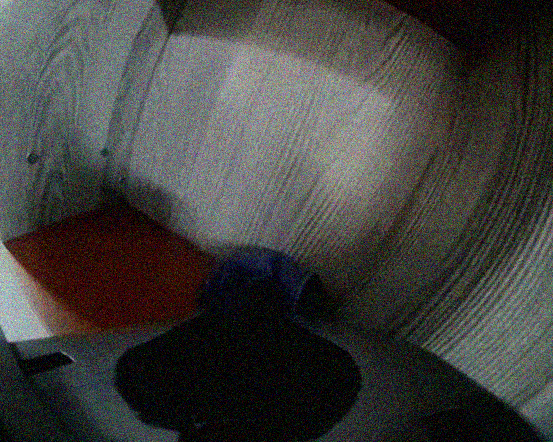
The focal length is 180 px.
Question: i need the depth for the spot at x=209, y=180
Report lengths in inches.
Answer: Approximately 5.5 in

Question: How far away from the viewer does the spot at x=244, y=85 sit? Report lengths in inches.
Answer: Approximately 4.4 in

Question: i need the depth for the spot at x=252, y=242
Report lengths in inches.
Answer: Approximately 5.9 in

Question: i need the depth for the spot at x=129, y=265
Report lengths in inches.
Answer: Approximately 4.4 in

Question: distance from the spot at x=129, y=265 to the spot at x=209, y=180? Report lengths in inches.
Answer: Approximately 3.8 in

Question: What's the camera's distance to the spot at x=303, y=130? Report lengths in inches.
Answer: Approximately 4.7 in

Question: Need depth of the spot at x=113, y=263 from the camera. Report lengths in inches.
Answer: Approximately 4.2 in

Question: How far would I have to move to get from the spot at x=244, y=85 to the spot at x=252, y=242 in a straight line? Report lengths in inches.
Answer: Approximately 4.9 in

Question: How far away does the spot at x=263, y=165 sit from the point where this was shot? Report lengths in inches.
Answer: Approximately 5.1 in

